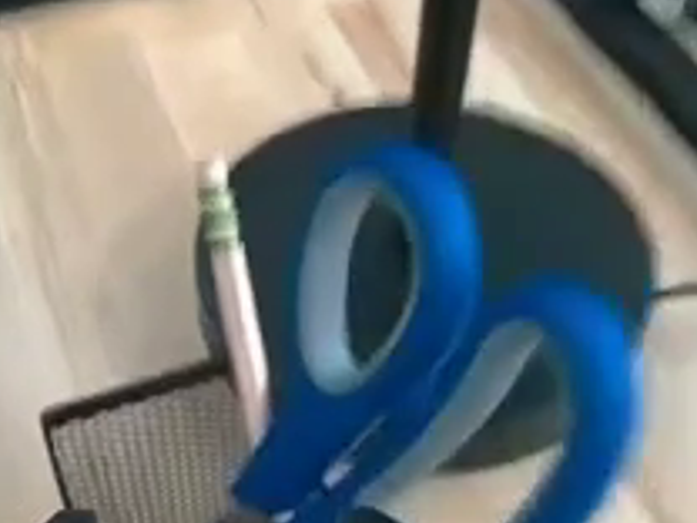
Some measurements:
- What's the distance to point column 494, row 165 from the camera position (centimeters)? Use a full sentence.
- From where the picture was taken, point column 494, row 165 is about 40.7 cm away.
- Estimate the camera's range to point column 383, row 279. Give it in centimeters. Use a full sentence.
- From the lens, point column 383, row 279 is about 36.5 cm away.
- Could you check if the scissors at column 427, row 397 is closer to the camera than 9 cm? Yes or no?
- No.
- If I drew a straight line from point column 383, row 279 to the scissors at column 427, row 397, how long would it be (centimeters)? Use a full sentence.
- The straight-line distance between point column 383, row 279 and the scissors at column 427, row 397 is 18.0 cm.
